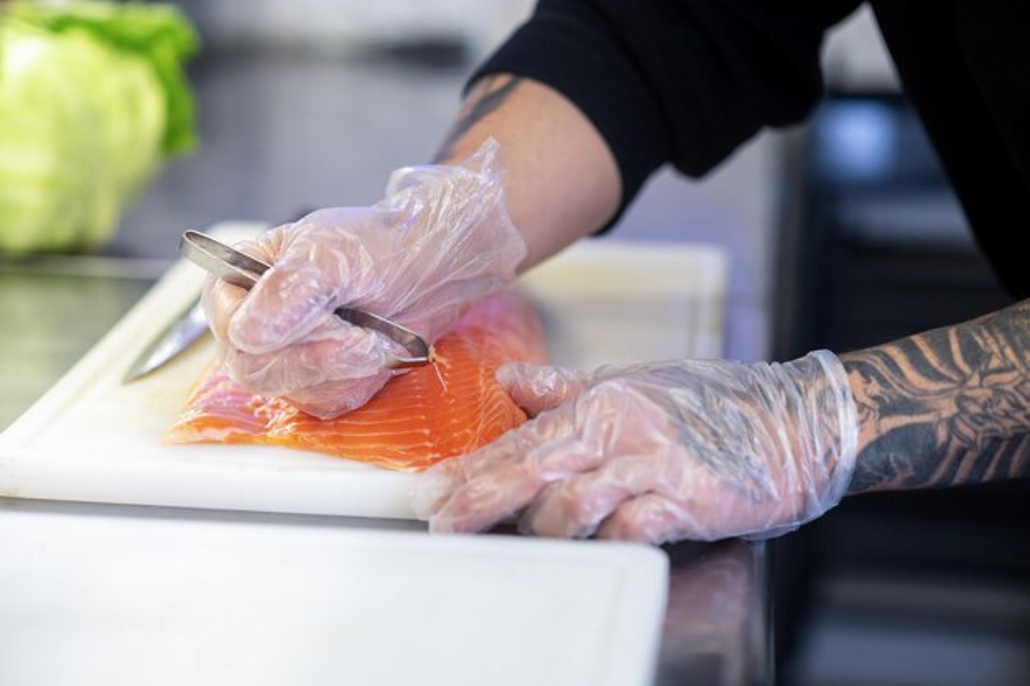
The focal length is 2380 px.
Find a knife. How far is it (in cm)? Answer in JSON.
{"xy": [170, 341], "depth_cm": 127.2}
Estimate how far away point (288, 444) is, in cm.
113.7
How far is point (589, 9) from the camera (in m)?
1.380
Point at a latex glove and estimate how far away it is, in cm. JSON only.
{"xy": [657, 453], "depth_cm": 104.0}
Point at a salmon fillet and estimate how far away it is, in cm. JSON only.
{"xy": [397, 410], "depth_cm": 114.3}
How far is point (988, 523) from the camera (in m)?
1.678
